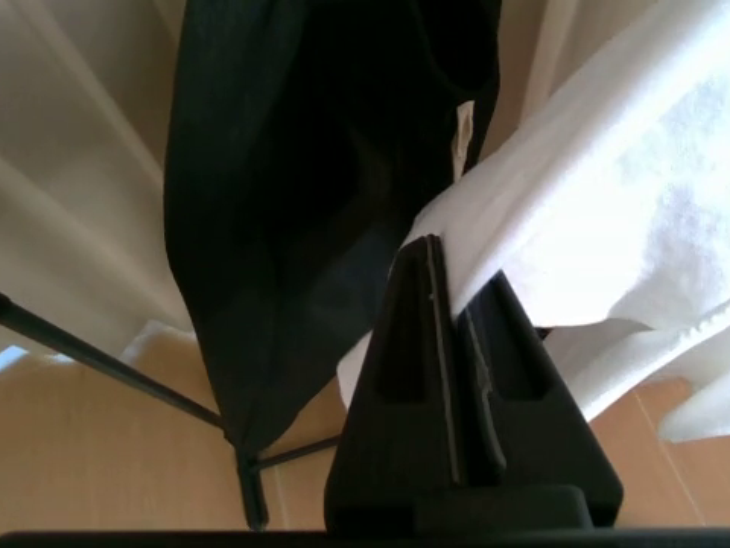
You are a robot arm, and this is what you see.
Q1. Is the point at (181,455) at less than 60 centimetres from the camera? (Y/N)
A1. N.

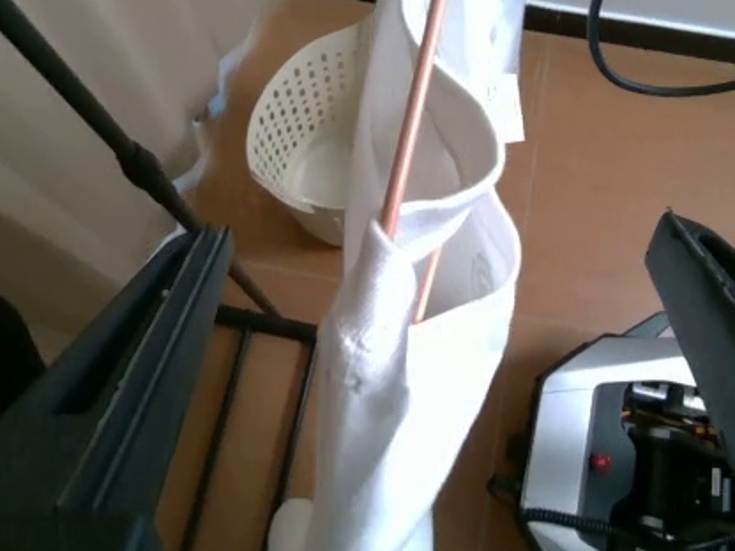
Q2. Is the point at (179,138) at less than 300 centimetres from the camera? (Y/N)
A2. Y.

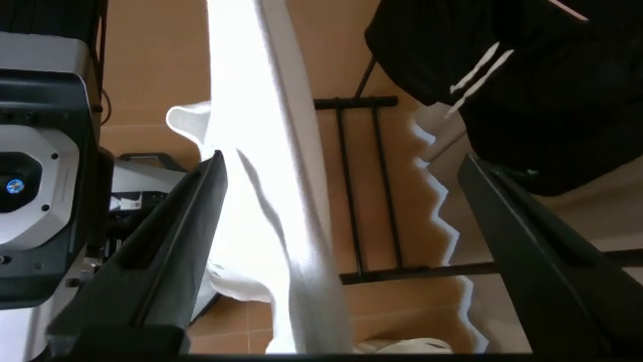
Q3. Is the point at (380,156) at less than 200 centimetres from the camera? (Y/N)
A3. Y.

